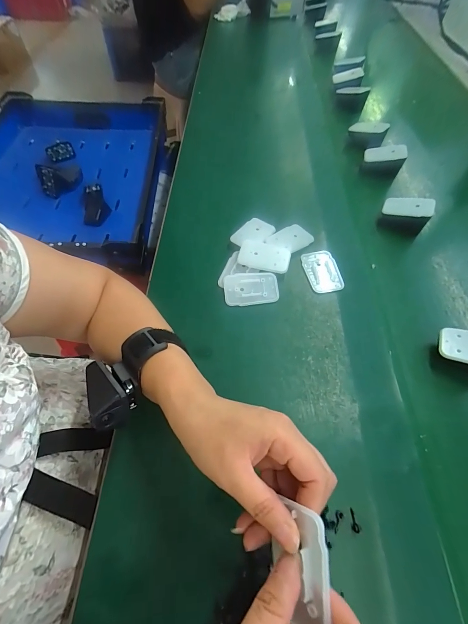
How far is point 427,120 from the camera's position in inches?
40.21

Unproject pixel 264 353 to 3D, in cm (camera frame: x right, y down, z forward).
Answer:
(3.6, 4.9, 34.6)

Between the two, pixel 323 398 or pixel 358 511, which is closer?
pixel 358 511

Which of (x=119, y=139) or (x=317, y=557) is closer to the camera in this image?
(x=317, y=557)

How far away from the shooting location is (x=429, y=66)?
2.843 feet

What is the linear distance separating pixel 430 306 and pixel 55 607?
1.724 feet

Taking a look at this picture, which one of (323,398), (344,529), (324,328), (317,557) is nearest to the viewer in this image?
(317,557)

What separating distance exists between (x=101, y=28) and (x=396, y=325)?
2.299m

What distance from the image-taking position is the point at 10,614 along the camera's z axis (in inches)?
9.63

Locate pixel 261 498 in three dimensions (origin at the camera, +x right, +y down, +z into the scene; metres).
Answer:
(0.017, 0.116, 0.182)

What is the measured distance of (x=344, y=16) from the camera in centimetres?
134.8

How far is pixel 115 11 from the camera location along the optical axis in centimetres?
153.9

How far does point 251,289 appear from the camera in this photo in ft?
1.244

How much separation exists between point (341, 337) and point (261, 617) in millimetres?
261

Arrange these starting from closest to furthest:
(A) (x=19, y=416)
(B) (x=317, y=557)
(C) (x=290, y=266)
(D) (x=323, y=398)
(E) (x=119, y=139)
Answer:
(B) (x=317, y=557), (A) (x=19, y=416), (D) (x=323, y=398), (C) (x=290, y=266), (E) (x=119, y=139)

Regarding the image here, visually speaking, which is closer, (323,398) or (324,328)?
(323,398)

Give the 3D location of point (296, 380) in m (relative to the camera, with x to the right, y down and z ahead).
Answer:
(0.069, 0.076, 0.326)

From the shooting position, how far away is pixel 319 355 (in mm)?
339

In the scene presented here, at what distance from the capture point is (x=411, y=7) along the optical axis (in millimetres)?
914

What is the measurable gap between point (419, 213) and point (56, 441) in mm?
536

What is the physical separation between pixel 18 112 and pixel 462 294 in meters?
1.120

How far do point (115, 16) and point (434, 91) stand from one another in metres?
1.648

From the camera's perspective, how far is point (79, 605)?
23.1cm
